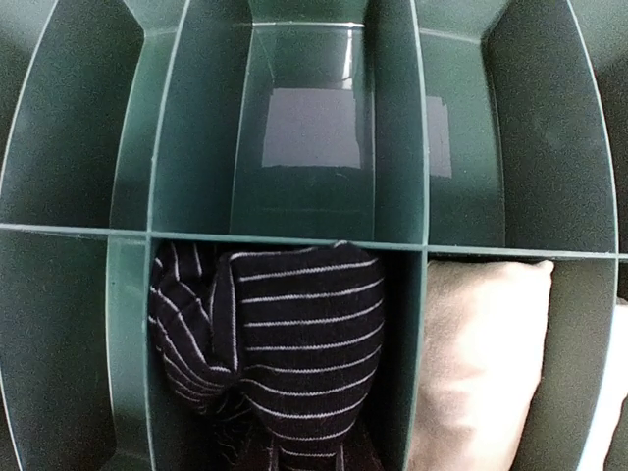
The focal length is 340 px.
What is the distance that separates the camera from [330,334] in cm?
6.2

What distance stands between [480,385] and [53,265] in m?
0.153

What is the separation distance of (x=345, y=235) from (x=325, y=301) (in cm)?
7.6

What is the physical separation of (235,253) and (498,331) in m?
0.074

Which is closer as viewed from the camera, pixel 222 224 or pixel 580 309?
pixel 580 309

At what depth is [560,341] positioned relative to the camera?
9.0 centimetres

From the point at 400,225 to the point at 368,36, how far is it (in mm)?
104

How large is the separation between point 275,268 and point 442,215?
0.098 m

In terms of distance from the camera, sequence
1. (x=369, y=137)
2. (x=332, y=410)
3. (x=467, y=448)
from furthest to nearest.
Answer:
(x=369, y=137) → (x=467, y=448) → (x=332, y=410)

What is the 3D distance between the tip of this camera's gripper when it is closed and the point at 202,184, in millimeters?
75

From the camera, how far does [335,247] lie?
0.065 metres

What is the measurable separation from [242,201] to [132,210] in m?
0.053

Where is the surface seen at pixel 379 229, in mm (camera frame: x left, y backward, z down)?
(-27, -123, -3)

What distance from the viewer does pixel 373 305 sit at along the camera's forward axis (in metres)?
0.066

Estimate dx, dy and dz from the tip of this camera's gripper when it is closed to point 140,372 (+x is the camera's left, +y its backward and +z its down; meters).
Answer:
(0.076, -0.041, 0.011)

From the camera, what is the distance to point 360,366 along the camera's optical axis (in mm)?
63

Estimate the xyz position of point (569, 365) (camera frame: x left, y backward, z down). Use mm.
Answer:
(-89, -84, 44)

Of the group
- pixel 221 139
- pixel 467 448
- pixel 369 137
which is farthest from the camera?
pixel 369 137

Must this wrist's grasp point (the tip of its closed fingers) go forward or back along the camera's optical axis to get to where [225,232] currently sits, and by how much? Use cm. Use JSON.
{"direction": "forward", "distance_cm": 3.5}

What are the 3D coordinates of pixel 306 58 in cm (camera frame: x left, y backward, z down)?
(0.0, -13.9, -8.1)

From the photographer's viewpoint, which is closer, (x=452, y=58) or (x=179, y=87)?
(x=179, y=87)

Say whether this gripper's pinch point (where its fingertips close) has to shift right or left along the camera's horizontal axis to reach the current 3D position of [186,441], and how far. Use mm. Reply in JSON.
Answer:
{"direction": "left", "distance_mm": 36}

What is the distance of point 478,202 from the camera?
0.136 meters

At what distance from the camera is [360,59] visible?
0.142 meters

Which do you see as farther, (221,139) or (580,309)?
(221,139)

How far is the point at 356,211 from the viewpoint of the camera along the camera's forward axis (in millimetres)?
137

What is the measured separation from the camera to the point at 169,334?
6.4 cm
